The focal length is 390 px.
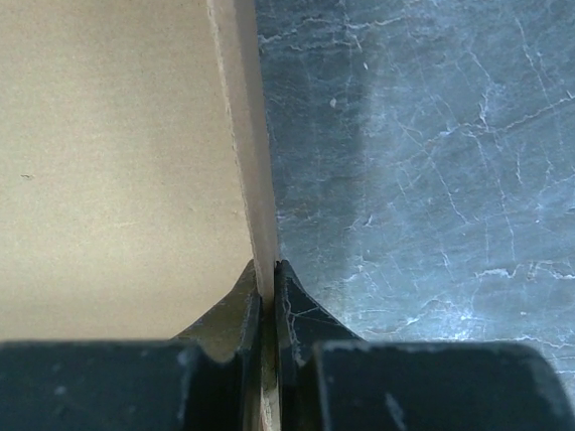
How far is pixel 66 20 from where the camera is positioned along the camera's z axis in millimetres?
128

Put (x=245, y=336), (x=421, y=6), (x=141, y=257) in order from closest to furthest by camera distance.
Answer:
(x=245, y=336)
(x=421, y=6)
(x=141, y=257)

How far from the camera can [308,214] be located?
162 mm

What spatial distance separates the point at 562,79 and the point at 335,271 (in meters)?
0.107

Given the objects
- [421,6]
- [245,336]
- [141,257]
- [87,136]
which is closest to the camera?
[245,336]

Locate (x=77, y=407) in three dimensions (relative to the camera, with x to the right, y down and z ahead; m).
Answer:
(-0.017, 0.015, 0.030)

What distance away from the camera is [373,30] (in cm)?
12.8

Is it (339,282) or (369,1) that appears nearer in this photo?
(369,1)

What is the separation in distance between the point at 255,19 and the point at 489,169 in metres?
0.100

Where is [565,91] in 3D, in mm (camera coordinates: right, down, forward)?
(92, -41, 134)

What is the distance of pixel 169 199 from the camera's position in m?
0.157

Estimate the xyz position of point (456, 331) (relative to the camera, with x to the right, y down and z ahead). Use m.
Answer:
(0.080, 0.055, 0.187)

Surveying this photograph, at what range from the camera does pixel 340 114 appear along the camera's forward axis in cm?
14.2

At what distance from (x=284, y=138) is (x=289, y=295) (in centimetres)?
6.5

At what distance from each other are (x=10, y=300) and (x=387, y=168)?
18.7 cm

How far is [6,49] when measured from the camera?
0.133m

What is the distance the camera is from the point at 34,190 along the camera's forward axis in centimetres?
15.7

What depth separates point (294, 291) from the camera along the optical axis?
0.356 ft

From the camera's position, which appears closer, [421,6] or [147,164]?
[421,6]

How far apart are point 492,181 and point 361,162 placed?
0.050 metres

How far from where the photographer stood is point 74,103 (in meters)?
0.140

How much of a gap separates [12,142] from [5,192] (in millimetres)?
24

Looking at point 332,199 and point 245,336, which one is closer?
point 245,336
